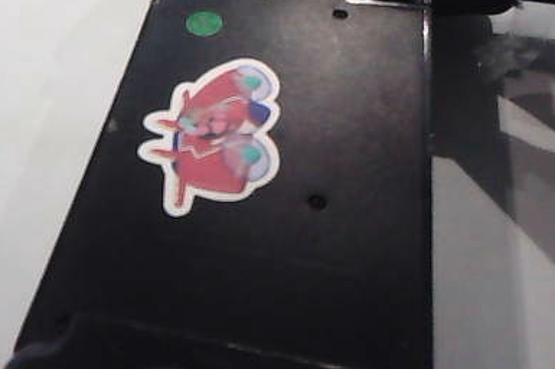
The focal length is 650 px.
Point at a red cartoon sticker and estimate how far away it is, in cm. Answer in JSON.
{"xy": [215, 150], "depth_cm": 16.1}
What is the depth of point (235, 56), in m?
0.181
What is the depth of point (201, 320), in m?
0.132
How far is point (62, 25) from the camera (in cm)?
22.6
